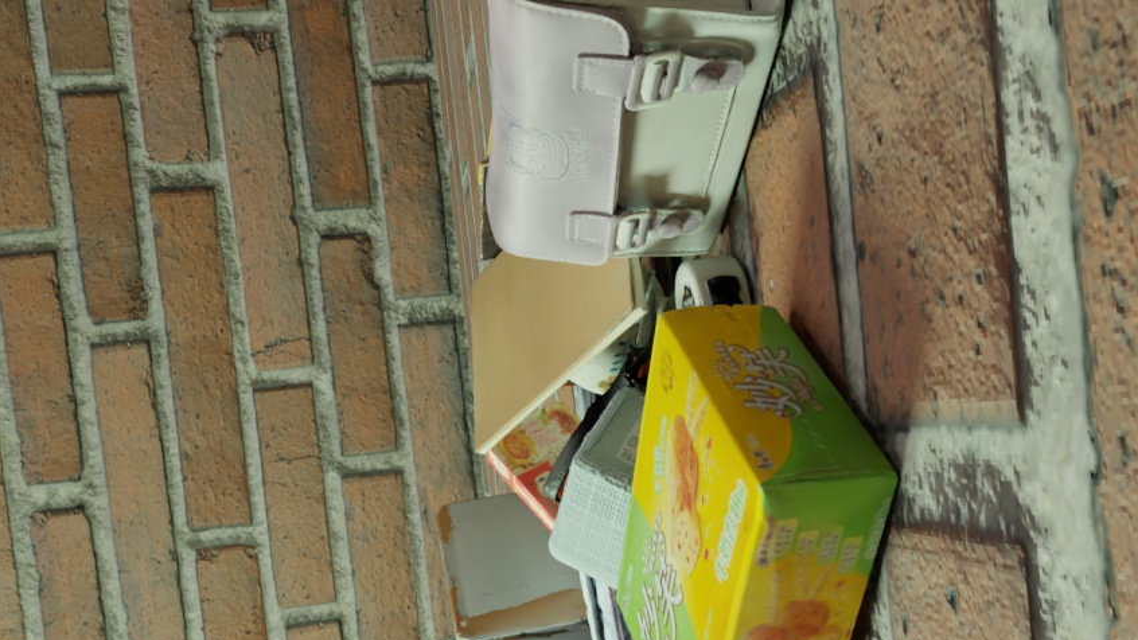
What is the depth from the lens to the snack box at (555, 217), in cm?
90.8
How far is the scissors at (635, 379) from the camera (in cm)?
86.9
